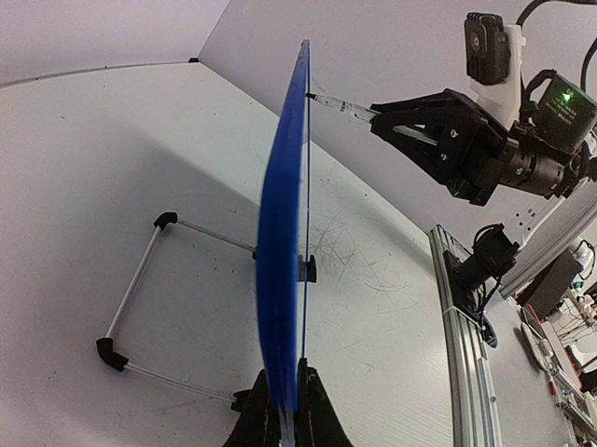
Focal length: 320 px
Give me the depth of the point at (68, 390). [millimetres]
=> 143 mm
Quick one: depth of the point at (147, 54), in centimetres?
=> 55.8 cm
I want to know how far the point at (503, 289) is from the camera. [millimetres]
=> 759 mm
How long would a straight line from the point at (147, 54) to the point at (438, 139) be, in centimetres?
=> 59.8 cm
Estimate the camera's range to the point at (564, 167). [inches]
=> 9.1 in
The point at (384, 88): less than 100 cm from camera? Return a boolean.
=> true
